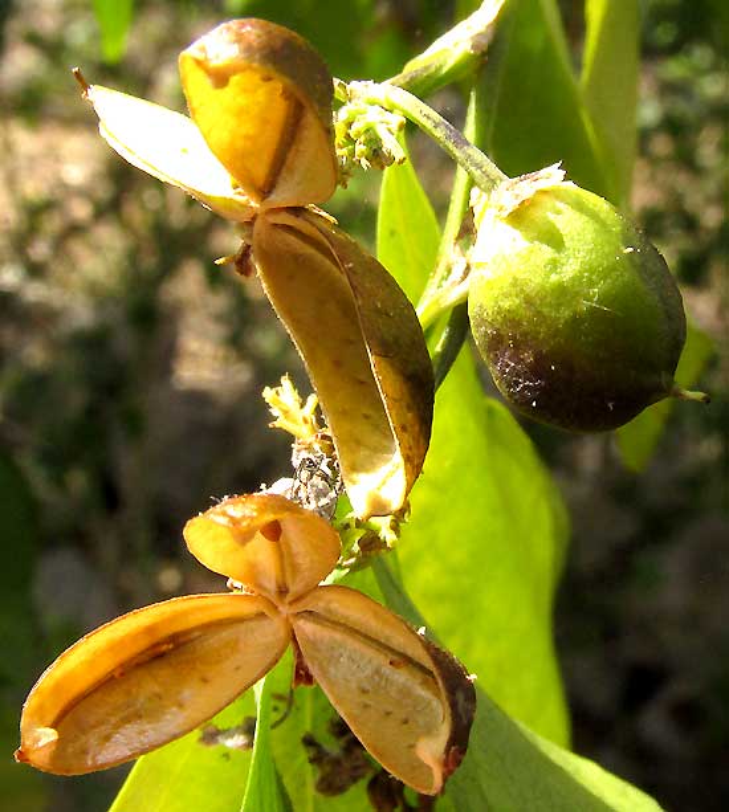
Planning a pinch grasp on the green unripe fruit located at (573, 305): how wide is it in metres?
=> around 0.01 m
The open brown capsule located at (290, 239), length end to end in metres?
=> around 0.02 m
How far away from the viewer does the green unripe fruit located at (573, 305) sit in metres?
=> around 0.09 m
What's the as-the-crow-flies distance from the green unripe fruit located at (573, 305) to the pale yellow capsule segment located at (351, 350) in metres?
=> around 0.01 m
